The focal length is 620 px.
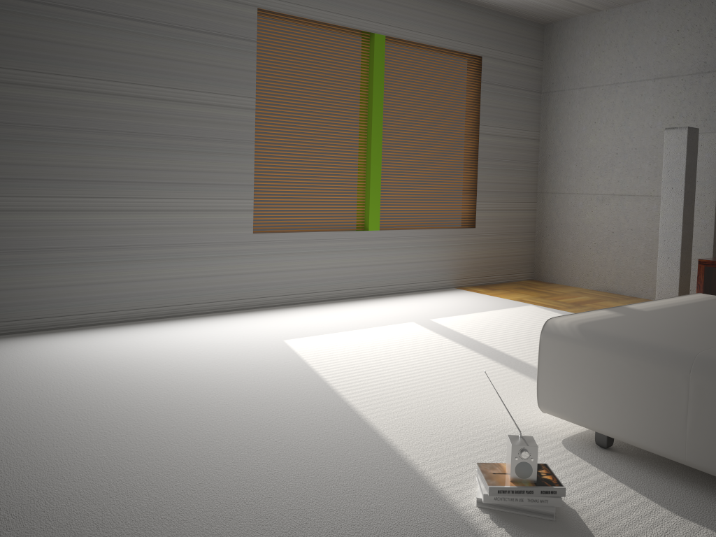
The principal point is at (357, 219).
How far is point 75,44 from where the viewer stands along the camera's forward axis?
14.6 ft

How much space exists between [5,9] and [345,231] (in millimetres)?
3267

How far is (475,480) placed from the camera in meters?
2.34

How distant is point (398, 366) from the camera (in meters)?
3.82

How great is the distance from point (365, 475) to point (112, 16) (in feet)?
12.5

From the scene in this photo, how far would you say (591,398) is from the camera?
2613mm

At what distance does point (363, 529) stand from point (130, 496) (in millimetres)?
828

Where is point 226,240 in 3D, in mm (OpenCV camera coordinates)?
(-1115, 185, 5227)

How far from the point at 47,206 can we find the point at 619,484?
13.0 feet

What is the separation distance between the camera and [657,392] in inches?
93.9

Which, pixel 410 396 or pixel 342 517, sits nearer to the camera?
pixel 342 517

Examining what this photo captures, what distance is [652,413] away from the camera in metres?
2.40

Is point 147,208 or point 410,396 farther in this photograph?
point 147,208

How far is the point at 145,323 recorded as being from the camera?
4765 millimetres

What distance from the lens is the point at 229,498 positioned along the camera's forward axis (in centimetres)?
216

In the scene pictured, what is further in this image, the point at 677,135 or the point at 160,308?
the point at 677,135

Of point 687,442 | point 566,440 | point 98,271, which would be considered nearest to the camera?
point 687,442

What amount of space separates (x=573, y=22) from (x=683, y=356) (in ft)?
19.0

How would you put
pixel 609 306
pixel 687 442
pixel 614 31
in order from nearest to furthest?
pixel 687 442 → pixel 609 306 → pixel 614 31

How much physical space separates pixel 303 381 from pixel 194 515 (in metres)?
1.45

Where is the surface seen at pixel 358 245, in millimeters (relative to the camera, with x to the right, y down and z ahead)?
(3, 255, 6061)

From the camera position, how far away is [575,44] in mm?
7207

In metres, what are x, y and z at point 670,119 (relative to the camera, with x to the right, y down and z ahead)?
(3.20, -1.01, 6.33)
